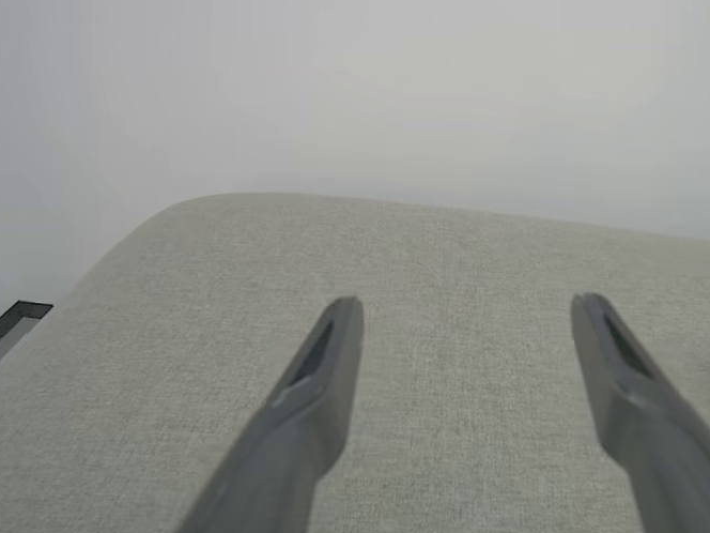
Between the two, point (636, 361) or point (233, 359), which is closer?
point (636, 361)

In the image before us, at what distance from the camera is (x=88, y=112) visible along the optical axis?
0.670 meters

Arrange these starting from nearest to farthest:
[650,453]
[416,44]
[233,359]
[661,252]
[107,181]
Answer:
1. [650,453]
2. [233,359]
3. [661,252]
4. [416,44]
5. [107,181]

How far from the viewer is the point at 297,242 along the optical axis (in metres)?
0.433

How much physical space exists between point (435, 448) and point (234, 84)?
47.8cm

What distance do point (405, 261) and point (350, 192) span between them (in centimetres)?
26.8

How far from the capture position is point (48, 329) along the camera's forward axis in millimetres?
383

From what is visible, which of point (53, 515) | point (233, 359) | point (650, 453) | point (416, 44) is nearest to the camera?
point (650, 453)

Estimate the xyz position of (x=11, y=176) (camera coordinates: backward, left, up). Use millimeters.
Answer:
(-752, 429, 116)

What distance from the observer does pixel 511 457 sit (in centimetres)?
25.7

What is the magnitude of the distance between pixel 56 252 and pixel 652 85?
0.801 m

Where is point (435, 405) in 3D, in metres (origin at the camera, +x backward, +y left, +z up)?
(-0.286, -0.043, -0.075)

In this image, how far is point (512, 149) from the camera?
58.0 centimetres

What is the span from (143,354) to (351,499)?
162 millimetres

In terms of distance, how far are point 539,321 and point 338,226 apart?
193mm

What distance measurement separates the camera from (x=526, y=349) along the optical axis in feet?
1.028

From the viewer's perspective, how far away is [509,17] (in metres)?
0.501

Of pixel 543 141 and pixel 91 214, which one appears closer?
pixel 543 141

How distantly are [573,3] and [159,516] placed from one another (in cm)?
52.6

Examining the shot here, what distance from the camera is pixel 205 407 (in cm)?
30.5

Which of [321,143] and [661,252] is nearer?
[661,252]

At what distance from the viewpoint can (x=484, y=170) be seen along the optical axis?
1.974 ft

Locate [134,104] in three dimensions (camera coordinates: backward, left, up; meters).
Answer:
(-0.648, 0.246, 0.185)
